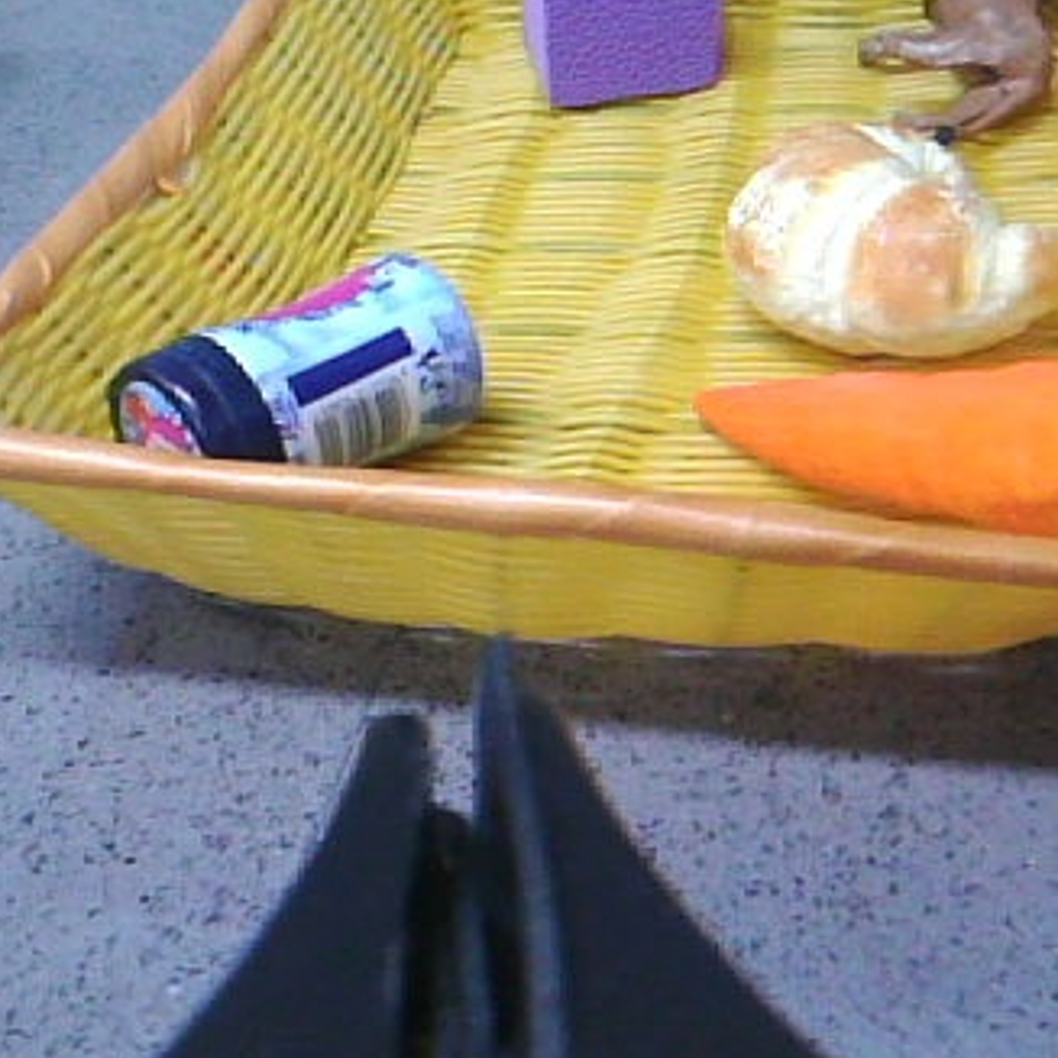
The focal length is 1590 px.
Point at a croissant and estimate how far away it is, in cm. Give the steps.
Pixel: (881, 241)
Edge pixels: (762, 168), (1007, 338)
Apparent size = sqrt((1007 - 762)^2 + (338 - 168)^2) = 298 px
Actual size ≈ 7.6 cm
Depth = focal length * actual size / apparent size = 1590 * 7.6 / 298 = 40.6 cm
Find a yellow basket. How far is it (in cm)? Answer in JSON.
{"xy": [386, 499], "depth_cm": 29.8}
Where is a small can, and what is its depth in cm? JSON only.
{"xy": [305, 367], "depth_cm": 36.3}
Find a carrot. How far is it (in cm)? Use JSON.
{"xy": [969, 448], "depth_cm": 31.7}
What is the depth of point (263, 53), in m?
0.51
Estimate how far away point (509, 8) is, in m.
0.61
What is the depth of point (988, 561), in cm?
27.7
